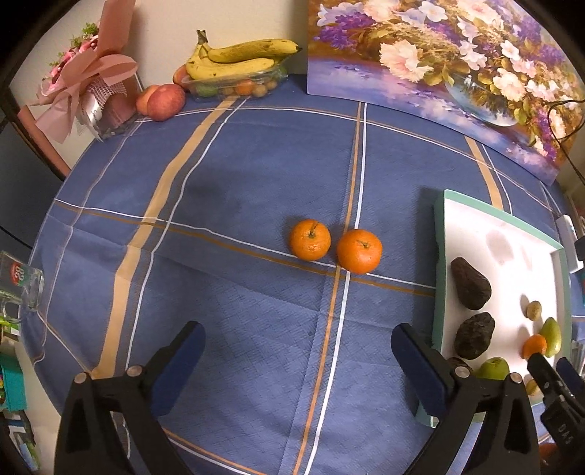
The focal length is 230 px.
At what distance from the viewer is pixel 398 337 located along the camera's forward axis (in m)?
0.097

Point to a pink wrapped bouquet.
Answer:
[91, 84]

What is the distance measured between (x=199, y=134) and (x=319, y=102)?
19.1 cm

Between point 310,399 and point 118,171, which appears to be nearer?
point 310,399

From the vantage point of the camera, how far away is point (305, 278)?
0.194m

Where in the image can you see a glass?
(20, 283)

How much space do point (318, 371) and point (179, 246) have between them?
0.586ft

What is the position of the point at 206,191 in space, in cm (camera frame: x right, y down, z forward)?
(-10.2, -7.4, 23.2)

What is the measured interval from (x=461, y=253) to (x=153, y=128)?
1.676 ft

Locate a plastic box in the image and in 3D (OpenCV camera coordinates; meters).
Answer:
(227, 88), at (-0.121, -0.299, 0.303)

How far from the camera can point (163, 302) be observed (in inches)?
7.42

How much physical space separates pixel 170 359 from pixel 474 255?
27.8 centimetres

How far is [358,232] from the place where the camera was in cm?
17.9

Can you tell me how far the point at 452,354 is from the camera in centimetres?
15.8

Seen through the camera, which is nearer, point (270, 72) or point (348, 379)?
point (348, 379)

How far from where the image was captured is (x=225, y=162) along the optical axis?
247mm

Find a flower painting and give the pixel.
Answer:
(438,65)

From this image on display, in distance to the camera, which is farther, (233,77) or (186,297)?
(233,77)

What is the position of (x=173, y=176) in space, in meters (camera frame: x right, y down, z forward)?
(-0.157, -0.103, 0.245)

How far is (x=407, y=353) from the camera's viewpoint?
86 mm

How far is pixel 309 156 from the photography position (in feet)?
0.799
